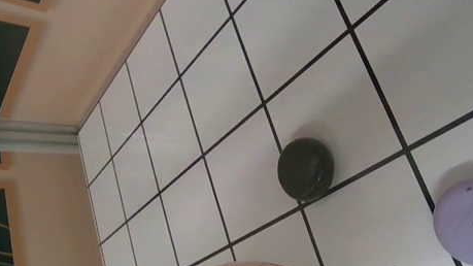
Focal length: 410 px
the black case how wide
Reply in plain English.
The black case has a width of 4.7cm.

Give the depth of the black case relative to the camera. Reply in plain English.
Looking through the camera, the black case is about 30.7cm away.

